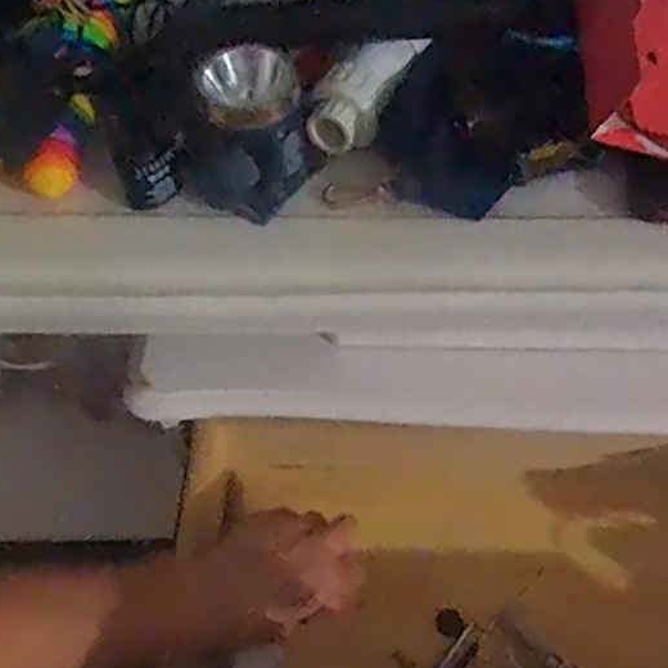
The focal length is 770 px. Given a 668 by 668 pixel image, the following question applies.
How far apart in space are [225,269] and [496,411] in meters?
0.212

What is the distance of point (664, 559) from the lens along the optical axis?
0.597 m

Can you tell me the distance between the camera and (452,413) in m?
0.495

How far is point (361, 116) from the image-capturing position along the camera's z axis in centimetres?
39.7

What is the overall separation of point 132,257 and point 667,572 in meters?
0.473

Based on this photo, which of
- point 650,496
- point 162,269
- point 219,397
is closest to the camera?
point 162,269

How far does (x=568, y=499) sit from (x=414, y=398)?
21.2cm

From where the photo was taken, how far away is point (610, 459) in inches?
24.12

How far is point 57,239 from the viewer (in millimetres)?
388

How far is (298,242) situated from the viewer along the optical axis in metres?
0.386

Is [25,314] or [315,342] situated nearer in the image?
[25,314]

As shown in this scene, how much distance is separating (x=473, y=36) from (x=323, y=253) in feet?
0.507

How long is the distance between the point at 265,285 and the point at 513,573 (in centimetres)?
37.3

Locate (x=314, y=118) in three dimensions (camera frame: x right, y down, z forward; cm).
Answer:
(-1.0, -10.9, 39.1)

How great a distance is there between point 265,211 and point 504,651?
15.80 inches

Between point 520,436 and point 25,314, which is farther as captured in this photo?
point 520,436

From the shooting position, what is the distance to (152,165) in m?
0.387

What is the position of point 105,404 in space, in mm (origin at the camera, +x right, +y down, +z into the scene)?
(-196, 60, 665)

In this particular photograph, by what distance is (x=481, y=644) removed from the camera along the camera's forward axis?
60.0 cm

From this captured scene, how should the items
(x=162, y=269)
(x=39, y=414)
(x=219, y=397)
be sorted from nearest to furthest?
(x=162, y=269), (x=219, y=397), (x=39, y=414)

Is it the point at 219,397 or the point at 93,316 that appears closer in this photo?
the point at 93,316

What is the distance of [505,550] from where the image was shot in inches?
24.62

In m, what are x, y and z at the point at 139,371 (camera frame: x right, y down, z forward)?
(-0.126, 0.024, 0.500)
